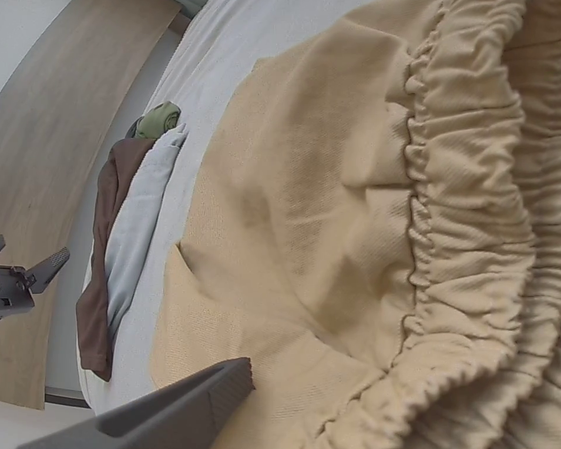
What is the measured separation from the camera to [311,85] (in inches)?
4.05

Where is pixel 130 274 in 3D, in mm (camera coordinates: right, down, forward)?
(-209, 67, 424)

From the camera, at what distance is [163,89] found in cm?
84.6

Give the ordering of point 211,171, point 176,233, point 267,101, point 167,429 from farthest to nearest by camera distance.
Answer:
1. point 176,233
2. point 211,171
3. point 267,101
4. point 167,429

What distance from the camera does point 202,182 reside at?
0.635ft

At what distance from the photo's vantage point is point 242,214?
148mm

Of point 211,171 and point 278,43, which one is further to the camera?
point 278,43

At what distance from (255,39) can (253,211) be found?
0.31 meters

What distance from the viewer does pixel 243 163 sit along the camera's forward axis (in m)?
0.14

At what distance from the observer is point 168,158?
0.43 m

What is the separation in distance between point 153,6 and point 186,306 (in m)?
1.45

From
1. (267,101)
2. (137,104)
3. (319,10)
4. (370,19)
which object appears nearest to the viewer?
(370,19)

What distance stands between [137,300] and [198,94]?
0.31 m

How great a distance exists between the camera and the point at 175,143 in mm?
438

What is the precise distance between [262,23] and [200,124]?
15.1cm

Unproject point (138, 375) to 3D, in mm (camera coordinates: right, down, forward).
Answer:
(-167, 162, 328)

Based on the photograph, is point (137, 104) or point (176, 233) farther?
point (137, 104)

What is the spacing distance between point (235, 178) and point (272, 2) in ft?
1.15

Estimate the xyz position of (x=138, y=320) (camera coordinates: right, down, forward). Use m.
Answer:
(-0.175, 0.111, 0.368)

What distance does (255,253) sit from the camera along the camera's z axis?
13.8 centimetres

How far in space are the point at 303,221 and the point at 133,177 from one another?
1.472 feet

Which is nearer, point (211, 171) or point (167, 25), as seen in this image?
point (211, 171)

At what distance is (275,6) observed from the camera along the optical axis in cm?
35.2
